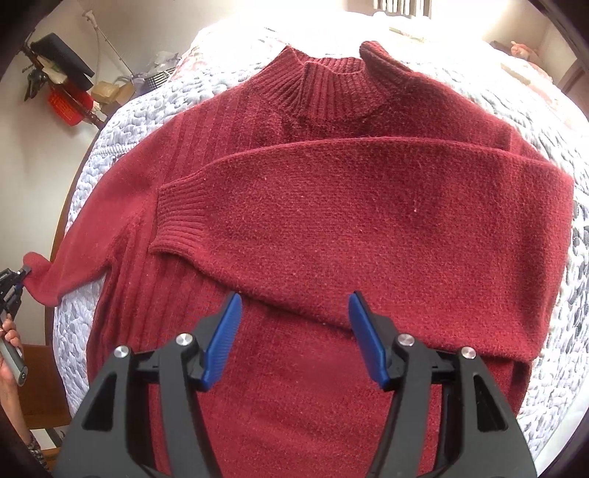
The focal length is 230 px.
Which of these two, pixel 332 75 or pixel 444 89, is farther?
pixel 332 75

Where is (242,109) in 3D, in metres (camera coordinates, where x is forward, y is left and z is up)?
(0.191, 0.053, 0.132)

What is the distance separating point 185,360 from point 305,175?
0.144m

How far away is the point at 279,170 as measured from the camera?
17.2 centimetres

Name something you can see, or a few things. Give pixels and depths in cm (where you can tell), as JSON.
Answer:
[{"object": "red basket", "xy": [63, 107]}, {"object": "quilted grey bedspread", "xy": [122, 125], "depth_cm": 26.8}, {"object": "dark red knit sweater", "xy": [331, 206], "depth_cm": 15.8}]

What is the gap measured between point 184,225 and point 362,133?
17.4 cm

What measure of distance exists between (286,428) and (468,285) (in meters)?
0.179

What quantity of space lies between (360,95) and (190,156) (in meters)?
0.175

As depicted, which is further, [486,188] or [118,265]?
[118,265]

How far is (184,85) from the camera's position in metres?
0.260

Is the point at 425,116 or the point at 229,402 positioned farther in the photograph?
the point at 229,402

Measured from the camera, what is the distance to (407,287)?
0.139 metres

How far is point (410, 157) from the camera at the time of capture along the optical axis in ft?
0.444

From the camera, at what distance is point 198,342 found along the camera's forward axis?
0.244 ft

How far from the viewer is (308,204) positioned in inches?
6.44

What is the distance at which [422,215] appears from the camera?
0.137 metres

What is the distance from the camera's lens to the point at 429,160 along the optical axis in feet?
0.427

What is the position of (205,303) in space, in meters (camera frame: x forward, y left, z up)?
(0.175, 0.077, -0.052)
